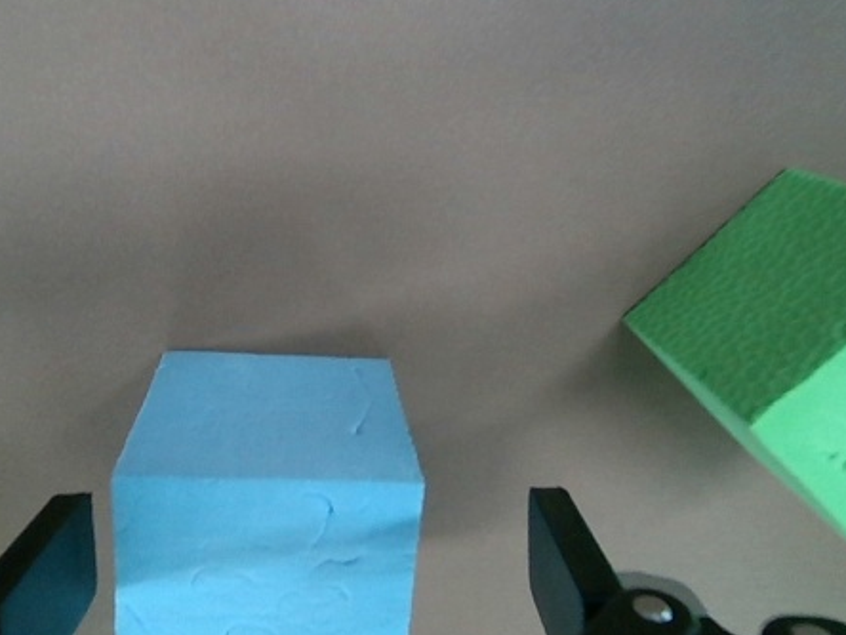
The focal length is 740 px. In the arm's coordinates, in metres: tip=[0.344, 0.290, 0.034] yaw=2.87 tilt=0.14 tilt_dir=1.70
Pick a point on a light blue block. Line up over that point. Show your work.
Light blue block: at (265, 517)
Going straight down, the gripper lands at: (312, 502)
Gap right in the image ~ -0.009 m
Gap up in the image ~ 0.010 m, ignoring height (the point only appears below the landing spot because of the viewpoint)
Image right, in the arm's axes = (cos(yaw), sin(yaw)) = (cos(2.87), sin(2.87)) = (-0.963, 0.268)
Image up, in the arm's axes = (-sin(yaw), cos(yaw)) = (-0.268, -0.963)
Move = gap right * image right + gap up * image up = -0.009 * (-0.963, 0.268) + 0.010 * (-0.268, -0.963) = (0.006, -0.012) m
Target = tip + move = (0.344, 0.290) + (0.006, -0.012) = (0.350, 0.278) m
Distance to move = sqrt(0.006**2 + (-0.012)**2) = 0.013 m
Lined up already (within 0.02 m)? 0.013 < 0.02, so yes
